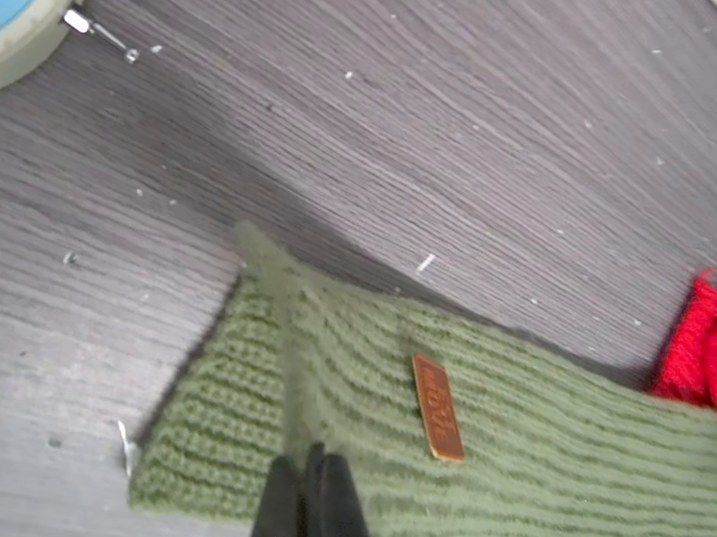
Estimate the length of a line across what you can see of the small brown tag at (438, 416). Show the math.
True size ≈ 4.2 cm
Edges: (426, 356), (448, 461)
Size in the image = √((448 − 426)² + (461 − 356)²) = 107 px
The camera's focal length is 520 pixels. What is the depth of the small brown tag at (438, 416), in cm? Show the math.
Depth = focal length × true size / size in the image = 520 × 4.2 / 107 = 20.4 cm
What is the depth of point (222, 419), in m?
0.181
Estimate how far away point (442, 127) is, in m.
0.209
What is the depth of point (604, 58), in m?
0.242
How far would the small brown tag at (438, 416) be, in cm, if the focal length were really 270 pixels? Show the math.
Depth = focal length × true size / size in the image = 270 × 4.2 / 107 = 10.6 cm
